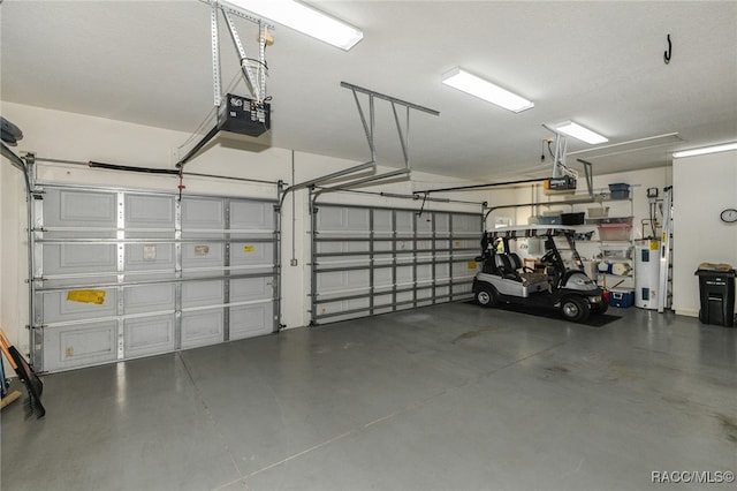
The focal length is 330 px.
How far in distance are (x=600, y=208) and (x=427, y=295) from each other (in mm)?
4775

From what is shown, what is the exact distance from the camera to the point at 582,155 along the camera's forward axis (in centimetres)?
610

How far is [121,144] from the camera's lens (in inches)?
168

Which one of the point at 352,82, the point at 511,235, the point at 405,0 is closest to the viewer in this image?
the point at 405,0

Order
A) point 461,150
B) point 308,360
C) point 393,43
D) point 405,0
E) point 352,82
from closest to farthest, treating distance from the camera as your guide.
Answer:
point 405,0 < point 393,43 < point 352,82 < point 308,360 < point 461,150

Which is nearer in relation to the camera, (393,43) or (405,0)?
(405,0)

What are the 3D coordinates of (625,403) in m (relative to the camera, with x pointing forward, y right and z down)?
(3.02, 2.38, 1.47)

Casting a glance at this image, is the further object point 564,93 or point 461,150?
point 461,150

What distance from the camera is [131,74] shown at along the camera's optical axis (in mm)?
3070

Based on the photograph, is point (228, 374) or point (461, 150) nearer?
point (228, 374)

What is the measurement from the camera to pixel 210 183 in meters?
4.91

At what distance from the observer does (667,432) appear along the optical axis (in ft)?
8.47

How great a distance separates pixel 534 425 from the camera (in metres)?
2.70

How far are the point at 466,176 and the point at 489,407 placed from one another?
21.3ft

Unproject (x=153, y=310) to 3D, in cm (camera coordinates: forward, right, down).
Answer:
(451, -297, 90)

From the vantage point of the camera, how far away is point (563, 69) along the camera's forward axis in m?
3.02

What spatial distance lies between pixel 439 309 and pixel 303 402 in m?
4.72

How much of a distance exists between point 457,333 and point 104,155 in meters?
5.64

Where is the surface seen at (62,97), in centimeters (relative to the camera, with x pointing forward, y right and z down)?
(354, -332, -161)

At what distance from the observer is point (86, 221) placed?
4074mm

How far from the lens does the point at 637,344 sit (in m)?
4.68

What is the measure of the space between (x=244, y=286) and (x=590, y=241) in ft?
27.1

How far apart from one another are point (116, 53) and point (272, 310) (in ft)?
12.8
